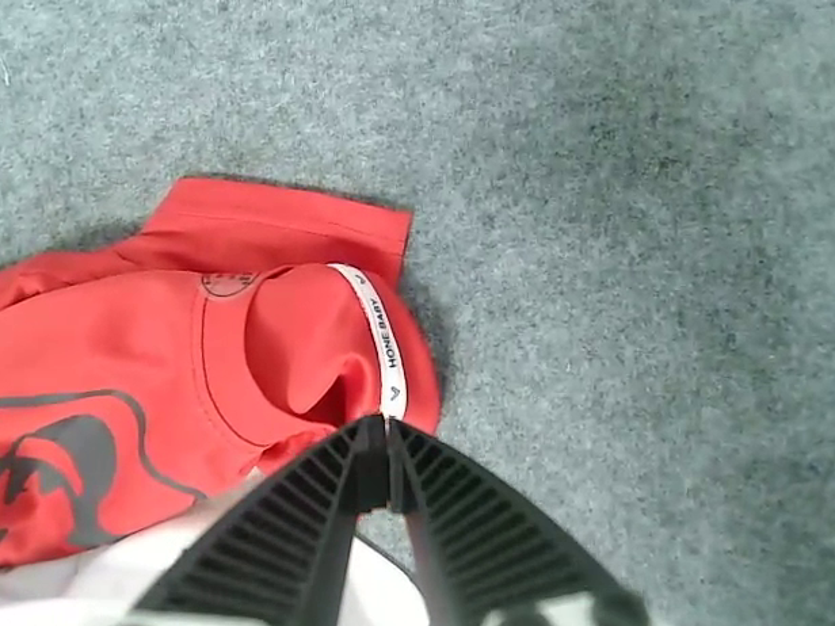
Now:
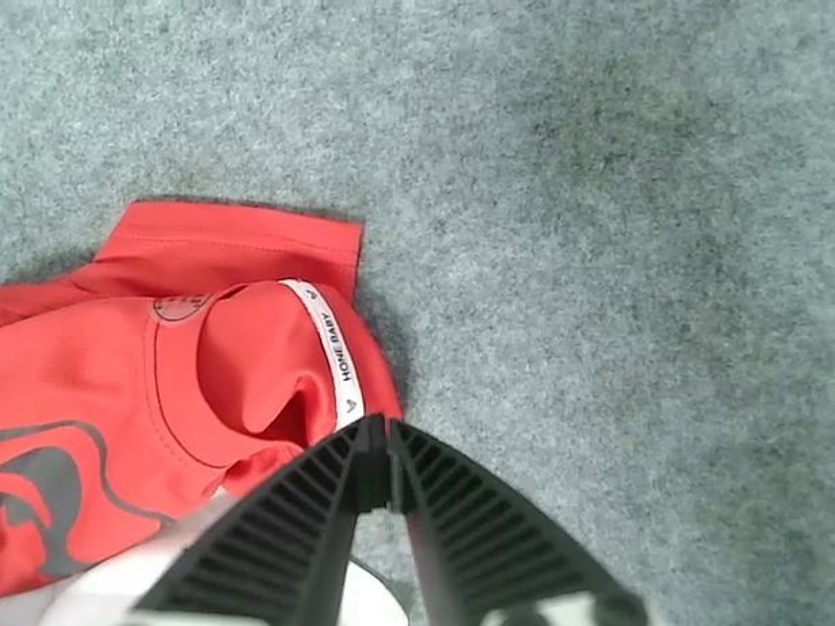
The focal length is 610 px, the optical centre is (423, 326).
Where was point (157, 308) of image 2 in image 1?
[206, 283]
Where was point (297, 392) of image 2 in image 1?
[339, 376]
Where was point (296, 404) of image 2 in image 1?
[337, 388]
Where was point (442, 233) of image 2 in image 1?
[490, 228]
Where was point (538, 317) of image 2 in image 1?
[582, 318]
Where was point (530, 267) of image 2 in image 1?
[577, 267]
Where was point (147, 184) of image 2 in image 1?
[195, 161]
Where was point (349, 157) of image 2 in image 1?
[401, 146]
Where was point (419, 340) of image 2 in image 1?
[460, 334]
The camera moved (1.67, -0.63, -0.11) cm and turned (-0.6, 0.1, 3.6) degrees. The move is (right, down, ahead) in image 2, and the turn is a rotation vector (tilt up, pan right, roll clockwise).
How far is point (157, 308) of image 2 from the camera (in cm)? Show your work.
Same point in image 1: (206, 283)
Lens distortion: small
With the camera's turn undone = (206, 283) rotated by (0.6, -0.1, -3.6) degrees = (202, 290)
Shift in x = 202 - 157 = 45 px
Pixels from centre = 202 - 423 = -221 px
Depth = (focal length * move right - pixels from centre * move ahead) / shift = (610 * 1.67 - (-221) * (-0.11)) / 45 = (1018.7 - 24.31) / 45 = 994.39 / 45 = 22.1 cm
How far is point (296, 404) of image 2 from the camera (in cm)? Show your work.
Same point in image 1: (337, 388)
Lens distortion: small
With the camera's turn undone = (337, 388) rotated by (0.6, -0.1, -3.6) degrees = (340, 387)
Shift in x = 340 - 296 = 44 px
Pixels from centre = 340 - 423 = -83 px
Depth = (focal length * move right - pixels from centre * move ahead) / shift = (610 * 1.67 - (-83) * (-0.11)) / 44 = (1018.7 - 9.13) / 44 = 1009.57 / 44 = 22.9 cm
